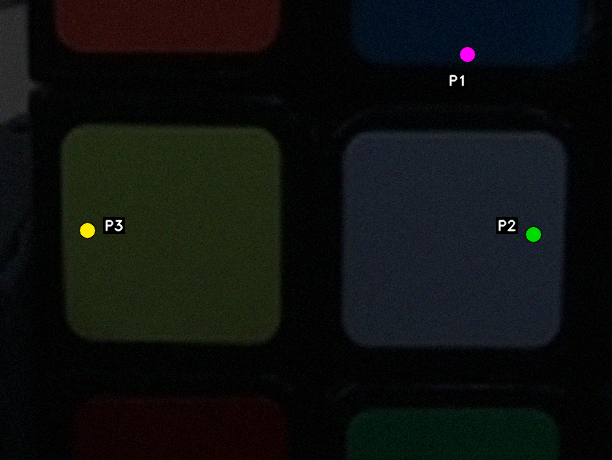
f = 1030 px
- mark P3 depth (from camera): 7.5 centimeters
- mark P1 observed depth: 7.2 centimeters
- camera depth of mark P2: 7.3 centimeters
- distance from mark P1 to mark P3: 3.0 centimeters
